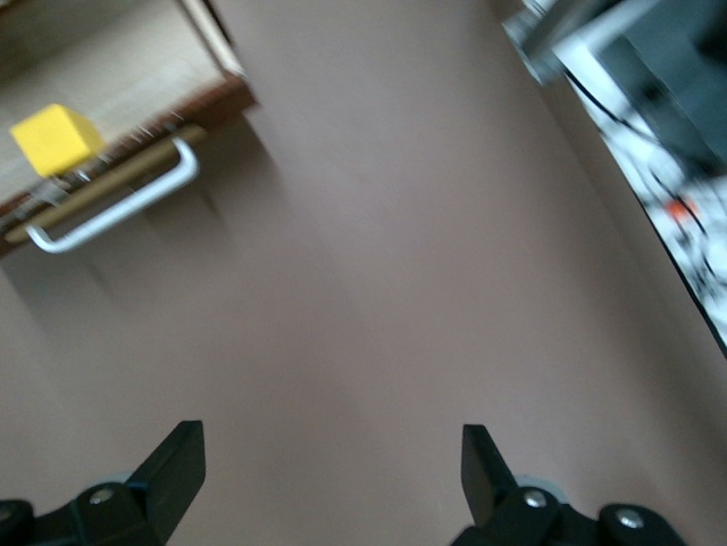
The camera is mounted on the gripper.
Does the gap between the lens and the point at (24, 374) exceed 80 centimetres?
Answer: no
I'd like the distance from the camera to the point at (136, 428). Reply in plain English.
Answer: I'd estimate 56.0 centimetres.
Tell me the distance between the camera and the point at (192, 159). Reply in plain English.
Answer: Depth: 40.8 centimetres.
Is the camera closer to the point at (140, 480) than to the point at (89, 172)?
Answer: yes
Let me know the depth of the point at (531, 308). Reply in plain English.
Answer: About 57.6 centimetres.
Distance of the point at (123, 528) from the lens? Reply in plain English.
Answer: The point at (123, 528) sits about 9.4 centimetres away.
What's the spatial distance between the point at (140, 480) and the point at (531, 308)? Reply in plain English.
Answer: Around 53.8 centimetres, point to point.
